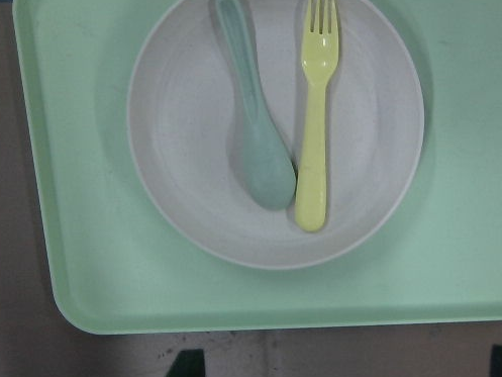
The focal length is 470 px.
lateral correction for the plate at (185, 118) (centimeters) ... left by 10.2
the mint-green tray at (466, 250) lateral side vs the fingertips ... right
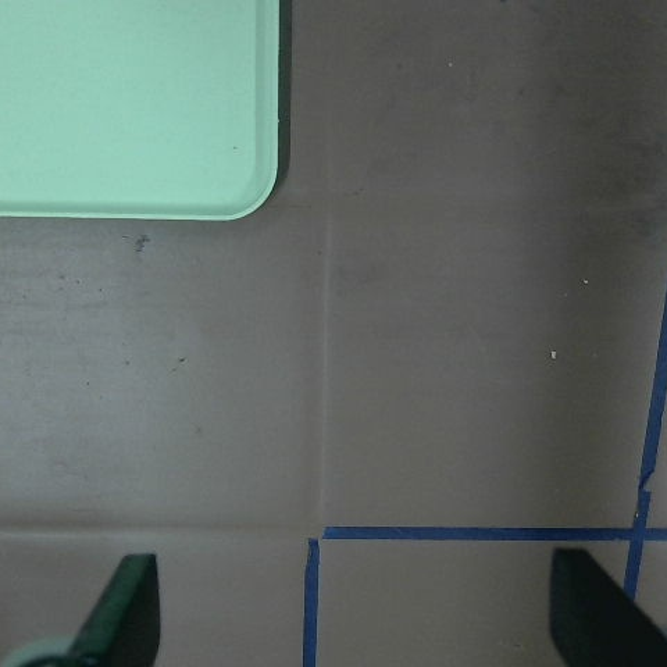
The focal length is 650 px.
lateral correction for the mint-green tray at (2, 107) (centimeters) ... left by 19.9
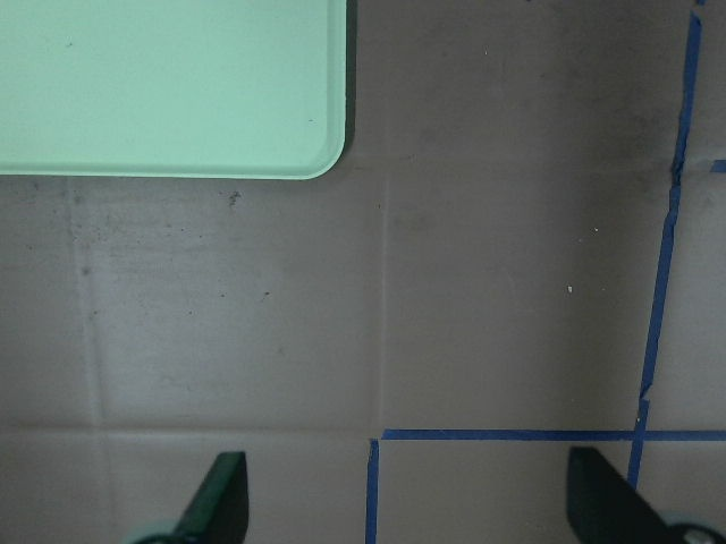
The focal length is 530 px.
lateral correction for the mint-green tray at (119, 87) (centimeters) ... left by 19.9
